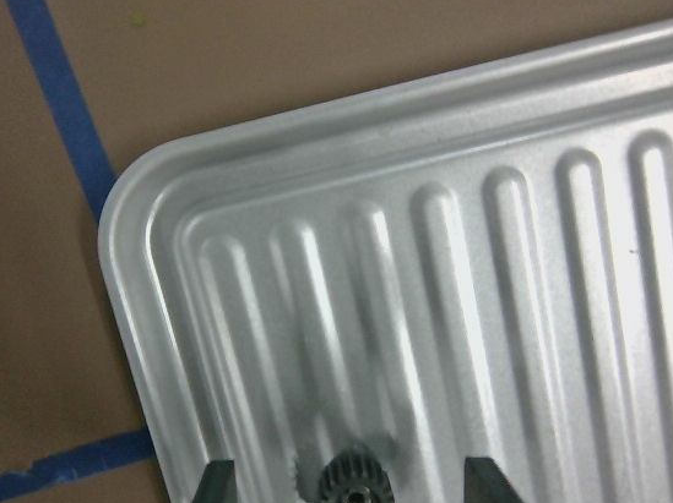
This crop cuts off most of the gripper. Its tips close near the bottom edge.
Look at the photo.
What two moves in the plane normal to the approach direction would put the TCP in line with the small black bearing gear at (357, 496)?
Answer:
Right 0.003 meters, then down 0.005 meters
distance from camera to the small black bearing gear at (357, 496)?
Answer:
0.165 meters
